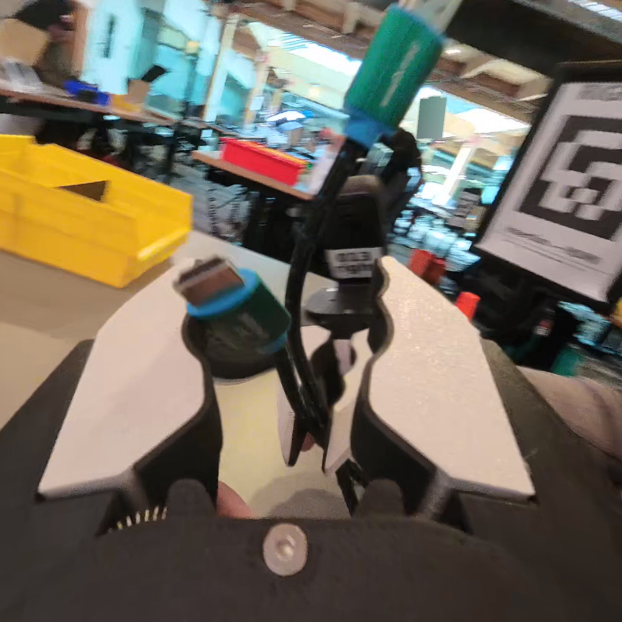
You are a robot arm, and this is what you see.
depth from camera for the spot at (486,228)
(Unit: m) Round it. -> 0.67 meters
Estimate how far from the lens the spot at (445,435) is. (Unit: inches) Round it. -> 3 inches
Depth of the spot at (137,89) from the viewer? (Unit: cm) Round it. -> 317 centimeters
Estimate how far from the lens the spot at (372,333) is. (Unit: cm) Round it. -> 11 centimeters
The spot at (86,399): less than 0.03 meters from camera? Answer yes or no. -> No
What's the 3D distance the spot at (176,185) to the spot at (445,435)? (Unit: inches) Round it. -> 198 inches
